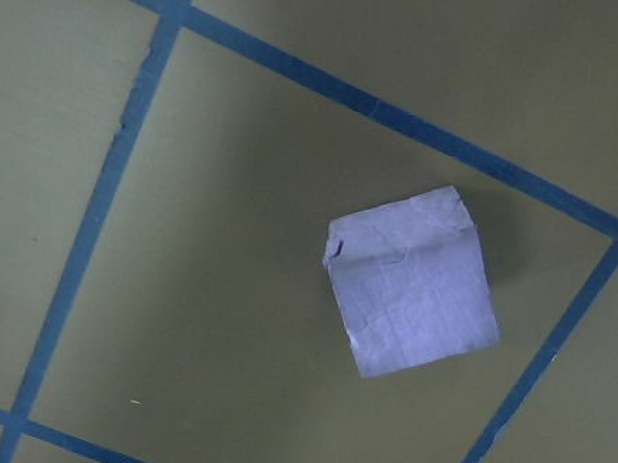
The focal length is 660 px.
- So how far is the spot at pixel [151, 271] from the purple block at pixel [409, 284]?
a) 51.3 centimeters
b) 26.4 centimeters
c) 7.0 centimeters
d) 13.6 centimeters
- d
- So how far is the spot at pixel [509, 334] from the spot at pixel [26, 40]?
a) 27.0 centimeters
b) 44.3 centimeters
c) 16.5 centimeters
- a
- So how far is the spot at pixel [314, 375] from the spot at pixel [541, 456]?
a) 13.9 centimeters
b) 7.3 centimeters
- a
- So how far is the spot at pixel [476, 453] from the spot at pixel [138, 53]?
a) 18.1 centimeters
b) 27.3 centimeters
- b
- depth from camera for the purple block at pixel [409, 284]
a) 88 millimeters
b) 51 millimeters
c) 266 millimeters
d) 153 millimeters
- c
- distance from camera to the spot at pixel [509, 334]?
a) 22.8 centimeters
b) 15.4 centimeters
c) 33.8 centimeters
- c
